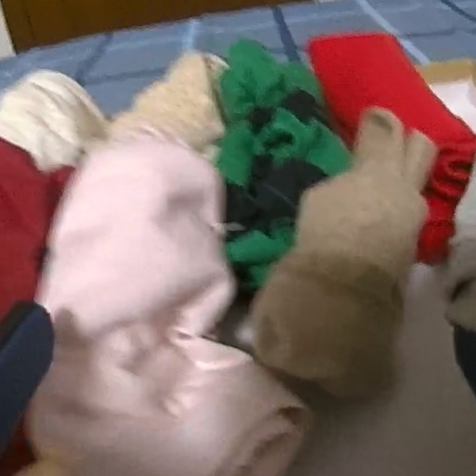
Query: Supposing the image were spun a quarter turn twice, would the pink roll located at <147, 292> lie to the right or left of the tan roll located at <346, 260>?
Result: right
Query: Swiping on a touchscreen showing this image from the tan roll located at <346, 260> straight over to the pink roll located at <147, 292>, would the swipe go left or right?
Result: left
